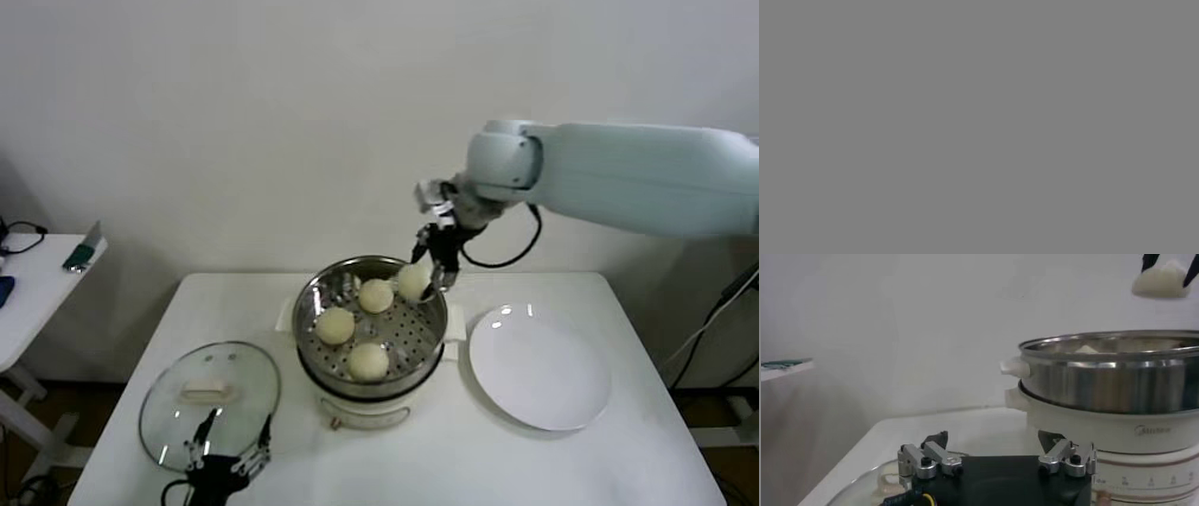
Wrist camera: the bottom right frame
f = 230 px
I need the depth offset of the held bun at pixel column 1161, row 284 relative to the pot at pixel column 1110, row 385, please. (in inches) Approximately 3.1 inches.
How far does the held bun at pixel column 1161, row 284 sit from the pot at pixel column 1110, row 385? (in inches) The distance is about 8.3 inches.
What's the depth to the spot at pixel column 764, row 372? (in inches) I'd say 17.0 inches.
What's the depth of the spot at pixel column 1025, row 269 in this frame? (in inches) Around 23.7 inches.
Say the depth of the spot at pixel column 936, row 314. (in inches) Close to 24.7 inches.
